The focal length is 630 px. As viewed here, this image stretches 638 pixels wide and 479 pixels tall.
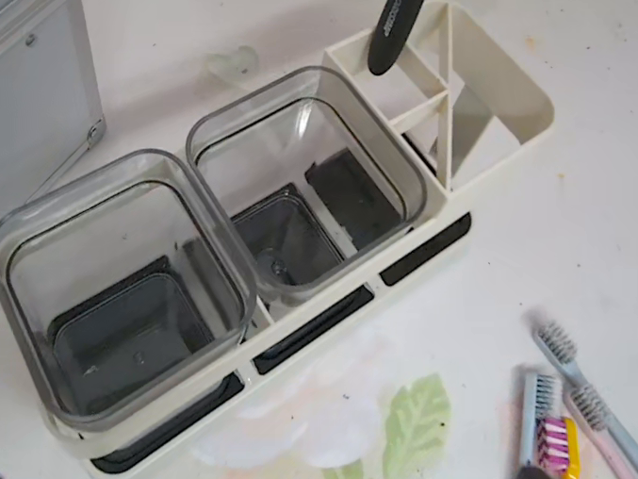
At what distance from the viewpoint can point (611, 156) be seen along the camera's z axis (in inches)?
16.38

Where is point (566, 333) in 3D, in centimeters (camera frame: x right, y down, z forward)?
(12.9, 4.4, 36.0)

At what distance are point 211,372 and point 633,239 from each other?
281mm

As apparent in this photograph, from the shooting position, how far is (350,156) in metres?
0.278

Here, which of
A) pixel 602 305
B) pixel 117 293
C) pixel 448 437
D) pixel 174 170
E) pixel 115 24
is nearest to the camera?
pixel 174 170

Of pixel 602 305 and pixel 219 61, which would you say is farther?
pixel 219 61

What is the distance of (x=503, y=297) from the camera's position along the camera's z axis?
361mm

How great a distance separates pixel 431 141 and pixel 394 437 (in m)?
0.140

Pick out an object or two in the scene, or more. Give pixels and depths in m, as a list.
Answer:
- toothbrush holder [526, 113]: 0.277 m

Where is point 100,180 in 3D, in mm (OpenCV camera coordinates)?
(-82, -21, 228)

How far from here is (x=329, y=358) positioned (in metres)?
0.330

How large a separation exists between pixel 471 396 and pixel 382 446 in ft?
0.173

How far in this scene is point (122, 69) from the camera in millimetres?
382

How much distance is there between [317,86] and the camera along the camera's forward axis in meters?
0.264

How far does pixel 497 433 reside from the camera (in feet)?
1.085

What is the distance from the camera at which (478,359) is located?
1.128ft

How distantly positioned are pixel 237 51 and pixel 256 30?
0.076ft

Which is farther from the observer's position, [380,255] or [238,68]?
[238,68]
